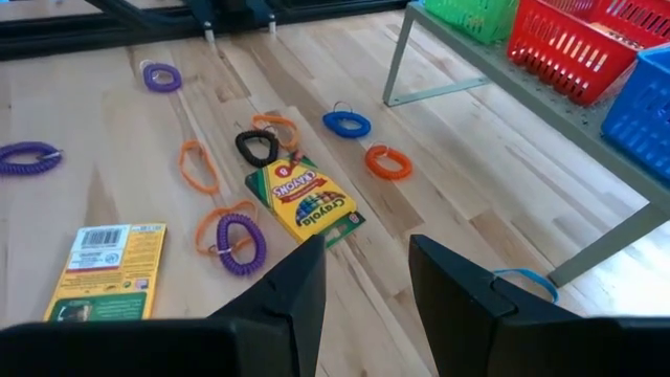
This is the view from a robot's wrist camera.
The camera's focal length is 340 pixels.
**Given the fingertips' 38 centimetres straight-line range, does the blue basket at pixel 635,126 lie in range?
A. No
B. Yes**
B

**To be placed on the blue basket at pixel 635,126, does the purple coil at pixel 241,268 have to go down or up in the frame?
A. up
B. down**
A

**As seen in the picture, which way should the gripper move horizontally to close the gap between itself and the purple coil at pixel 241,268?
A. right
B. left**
B

